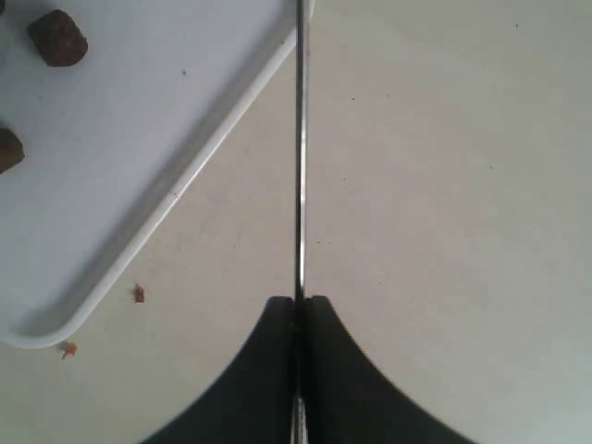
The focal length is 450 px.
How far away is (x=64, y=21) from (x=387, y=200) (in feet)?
0.649

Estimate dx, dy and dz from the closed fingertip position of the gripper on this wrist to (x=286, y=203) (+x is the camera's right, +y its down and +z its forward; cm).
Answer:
(-0.6, -3.4, 14.2)

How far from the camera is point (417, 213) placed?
0.872ft

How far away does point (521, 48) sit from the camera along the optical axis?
27.2 cm

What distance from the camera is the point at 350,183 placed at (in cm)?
26.4

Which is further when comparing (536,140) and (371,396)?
(536,140)

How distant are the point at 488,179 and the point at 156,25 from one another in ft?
0.691

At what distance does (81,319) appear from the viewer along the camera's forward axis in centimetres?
24.7

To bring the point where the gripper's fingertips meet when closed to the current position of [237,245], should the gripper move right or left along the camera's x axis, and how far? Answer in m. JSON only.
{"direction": "left", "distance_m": 0.034}

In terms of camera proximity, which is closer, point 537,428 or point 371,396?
point 371,396

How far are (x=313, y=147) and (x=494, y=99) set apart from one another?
11.1 centimetres

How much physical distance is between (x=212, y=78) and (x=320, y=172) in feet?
0.269

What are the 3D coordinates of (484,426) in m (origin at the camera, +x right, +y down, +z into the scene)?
(0.109, 0.128, 0.264)

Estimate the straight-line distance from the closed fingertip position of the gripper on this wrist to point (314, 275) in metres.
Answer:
0.143

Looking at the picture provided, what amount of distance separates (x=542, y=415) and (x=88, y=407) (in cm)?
25.8

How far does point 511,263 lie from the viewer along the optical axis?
0.268 meters

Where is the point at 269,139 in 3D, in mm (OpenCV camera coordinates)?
(-14, -37, 263)

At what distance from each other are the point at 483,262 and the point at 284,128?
0.139m

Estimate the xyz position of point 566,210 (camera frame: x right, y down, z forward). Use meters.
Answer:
(0.160, 0.004, 0.270)

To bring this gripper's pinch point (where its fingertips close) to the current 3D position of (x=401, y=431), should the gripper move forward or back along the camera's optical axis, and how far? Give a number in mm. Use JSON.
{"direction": "back", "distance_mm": 57}

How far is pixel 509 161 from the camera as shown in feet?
0.884

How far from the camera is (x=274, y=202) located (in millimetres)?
262

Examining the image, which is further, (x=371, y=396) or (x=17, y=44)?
(x=17, y=44)

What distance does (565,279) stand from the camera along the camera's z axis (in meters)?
0.269

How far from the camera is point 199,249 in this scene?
259mm
